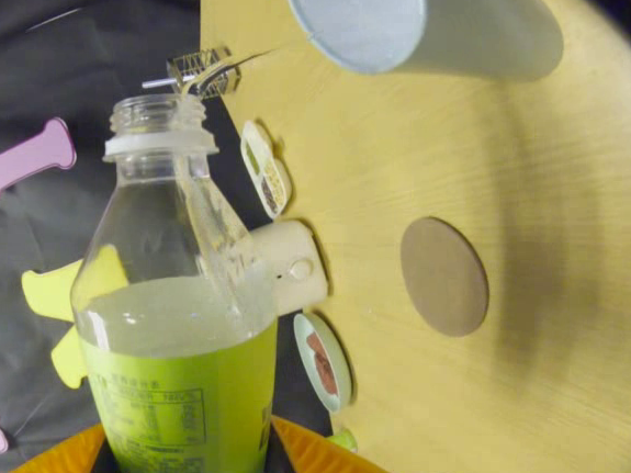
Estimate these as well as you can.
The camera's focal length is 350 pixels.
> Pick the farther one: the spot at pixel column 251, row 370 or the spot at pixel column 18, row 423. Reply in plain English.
When the spot at pixel column 251, row 370 and the spot at pixel column 18, row 423 are compared by camera distance, the farther is the spot at pixel column 18, row 423.
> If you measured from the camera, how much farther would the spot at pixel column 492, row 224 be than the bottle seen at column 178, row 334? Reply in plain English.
How much farther the spot at pixel column 492, row 224 is than the bottle seen at column 178, row 334 from the camera: 143 mm.
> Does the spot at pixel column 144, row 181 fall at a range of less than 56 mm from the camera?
No.
